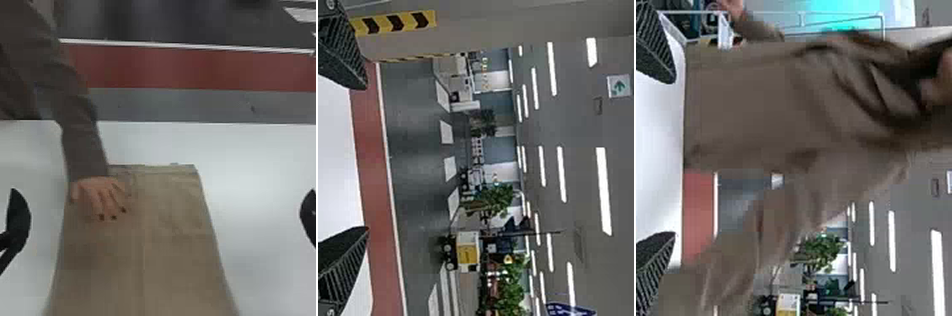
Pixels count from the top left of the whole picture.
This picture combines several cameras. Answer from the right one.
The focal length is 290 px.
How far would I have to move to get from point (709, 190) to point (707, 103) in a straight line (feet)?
7.9 ft
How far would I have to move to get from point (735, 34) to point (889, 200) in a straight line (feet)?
17.5 ft
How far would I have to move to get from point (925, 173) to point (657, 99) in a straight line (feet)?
14.5 ft
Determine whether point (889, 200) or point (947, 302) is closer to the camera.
point (947, 302)
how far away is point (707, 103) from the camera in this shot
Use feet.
2.2 ft
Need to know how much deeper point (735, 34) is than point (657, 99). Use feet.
5.5 ft
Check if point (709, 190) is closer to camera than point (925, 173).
yep
